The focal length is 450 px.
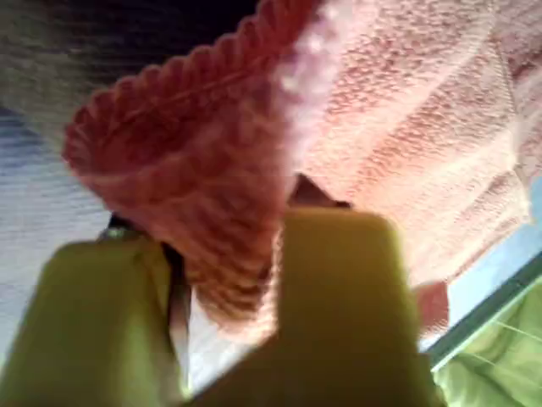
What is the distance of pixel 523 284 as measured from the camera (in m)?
0.52

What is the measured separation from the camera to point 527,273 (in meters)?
0.52

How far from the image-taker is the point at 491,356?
0.81 meters

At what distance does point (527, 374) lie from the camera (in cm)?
78.7

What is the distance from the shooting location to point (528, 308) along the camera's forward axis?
77.1 cm

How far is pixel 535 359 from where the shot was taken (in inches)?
30.55

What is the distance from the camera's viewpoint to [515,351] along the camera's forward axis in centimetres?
79.1

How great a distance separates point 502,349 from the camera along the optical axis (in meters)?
0.80
